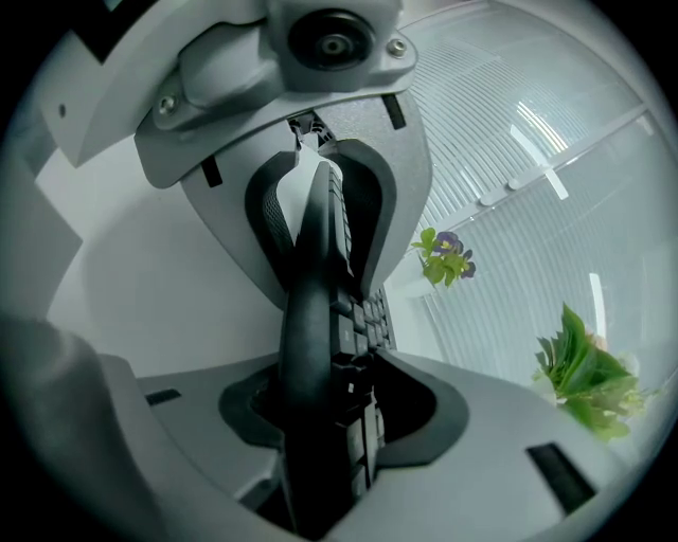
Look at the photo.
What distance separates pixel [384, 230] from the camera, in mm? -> 95 mm
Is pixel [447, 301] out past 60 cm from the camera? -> No
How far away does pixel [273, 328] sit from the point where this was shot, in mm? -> 107 mm
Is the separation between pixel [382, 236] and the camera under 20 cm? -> Yes
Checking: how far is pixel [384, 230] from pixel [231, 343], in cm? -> 11.7 cm
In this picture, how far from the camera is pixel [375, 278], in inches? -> 4.4 in
